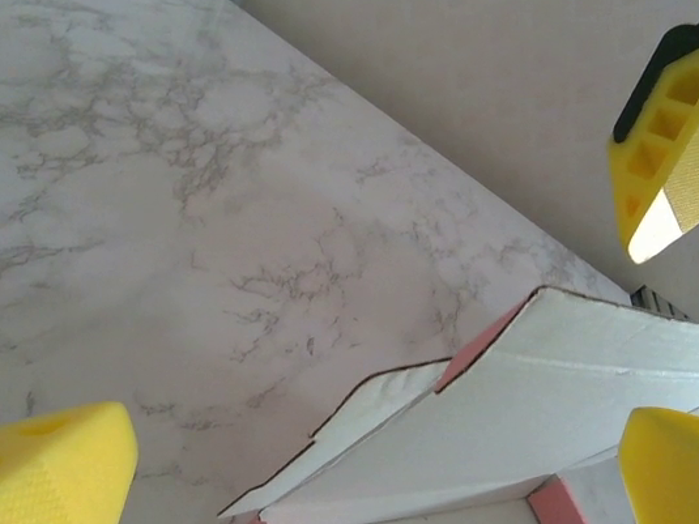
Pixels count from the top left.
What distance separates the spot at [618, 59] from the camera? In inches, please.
About 23.3 in

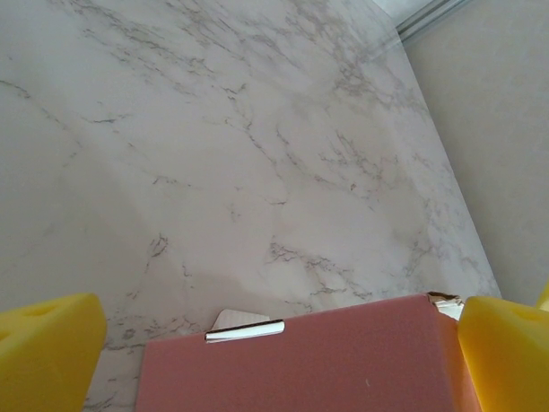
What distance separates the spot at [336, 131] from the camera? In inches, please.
About 14.6 in

